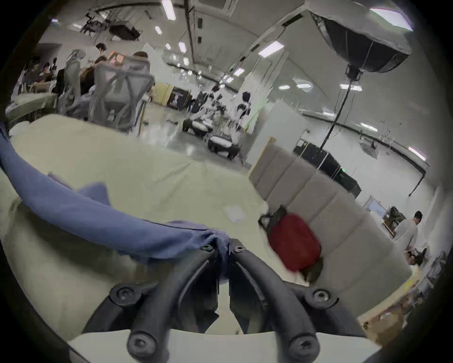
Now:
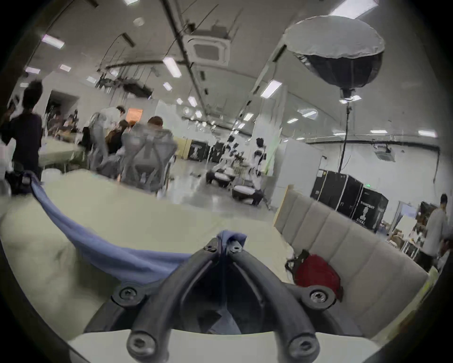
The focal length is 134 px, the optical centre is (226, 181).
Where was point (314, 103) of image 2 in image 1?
[311, 77]
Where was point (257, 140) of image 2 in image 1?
[244, 93]
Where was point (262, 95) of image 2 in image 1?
[259, 53]
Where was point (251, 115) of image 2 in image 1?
[242, 71]
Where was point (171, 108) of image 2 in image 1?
[157, 53]
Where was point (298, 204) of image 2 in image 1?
[279, 159]
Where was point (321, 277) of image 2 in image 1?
[299, 242]
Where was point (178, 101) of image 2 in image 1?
[167, 46]
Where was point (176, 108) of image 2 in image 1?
[163, 53]
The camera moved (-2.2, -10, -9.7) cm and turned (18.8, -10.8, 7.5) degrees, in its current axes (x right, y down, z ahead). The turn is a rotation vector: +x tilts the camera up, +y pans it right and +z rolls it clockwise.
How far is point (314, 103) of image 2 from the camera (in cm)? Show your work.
In image 1: (311, 77)
Lens distortion: too large to triangulate
Estimated depth ~ 499.2 cm
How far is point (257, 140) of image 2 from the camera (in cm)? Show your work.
In image 1: (244, 93)
Lens distortion: too large to triangulate
Estimated depth ~ 288.3 cm
